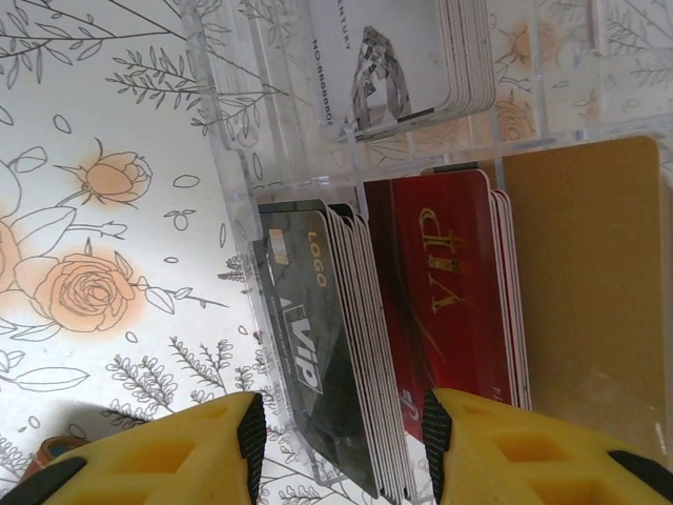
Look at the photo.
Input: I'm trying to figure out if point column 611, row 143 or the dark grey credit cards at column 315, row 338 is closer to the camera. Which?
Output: point column 611, row 143
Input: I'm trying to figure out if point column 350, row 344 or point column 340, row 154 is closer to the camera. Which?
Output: point column 350, row 344
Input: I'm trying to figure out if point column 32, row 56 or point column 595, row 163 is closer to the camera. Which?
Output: point column 595, row 163
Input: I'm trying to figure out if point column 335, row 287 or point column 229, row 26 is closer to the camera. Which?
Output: point column 335, row 287
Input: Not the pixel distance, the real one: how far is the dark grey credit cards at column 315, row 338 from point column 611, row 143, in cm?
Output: 8.6 centimetres
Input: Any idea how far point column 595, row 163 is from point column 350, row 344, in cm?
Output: 6.9 centimetres
